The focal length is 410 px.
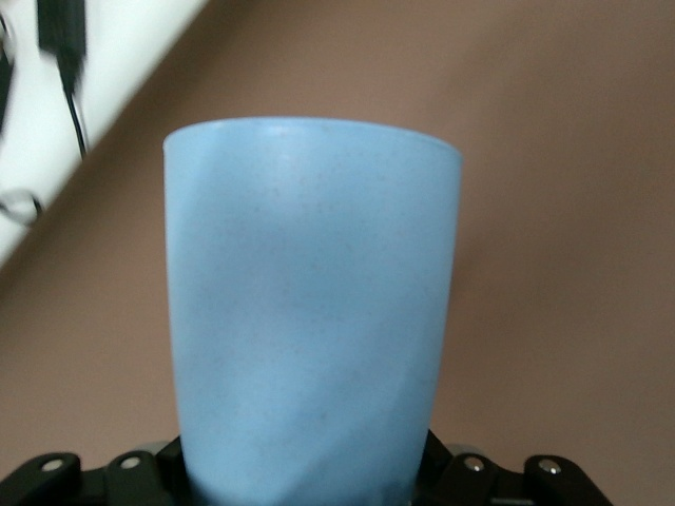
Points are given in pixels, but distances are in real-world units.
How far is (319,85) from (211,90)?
5.24 inches

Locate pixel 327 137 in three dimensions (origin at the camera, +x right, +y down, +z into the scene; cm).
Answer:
(-0.3, -2.3, 8.0)

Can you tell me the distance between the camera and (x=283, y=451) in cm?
8.9

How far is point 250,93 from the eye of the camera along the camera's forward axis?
0.49m

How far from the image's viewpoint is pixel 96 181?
0.52 m

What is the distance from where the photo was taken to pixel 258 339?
87mm

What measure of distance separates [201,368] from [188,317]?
0.039 feet

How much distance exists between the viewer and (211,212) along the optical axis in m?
0.09

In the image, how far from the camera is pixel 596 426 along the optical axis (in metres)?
0.45

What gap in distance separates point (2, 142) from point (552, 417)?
2.513 feet

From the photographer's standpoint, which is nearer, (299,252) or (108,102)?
(299,252)

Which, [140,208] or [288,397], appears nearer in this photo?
[288,397]

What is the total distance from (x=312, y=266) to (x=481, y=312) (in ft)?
1.37

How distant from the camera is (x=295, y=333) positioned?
8.6cm

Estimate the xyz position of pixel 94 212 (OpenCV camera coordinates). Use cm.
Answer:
(-31.7, -5.8, 52.2)

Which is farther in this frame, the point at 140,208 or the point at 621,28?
the point at 140,208

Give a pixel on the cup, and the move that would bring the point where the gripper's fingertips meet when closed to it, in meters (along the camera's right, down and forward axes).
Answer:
(313,306), offset (0.005, -0.052, -0.079)

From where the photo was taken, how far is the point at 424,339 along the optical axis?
9.7 centimetres
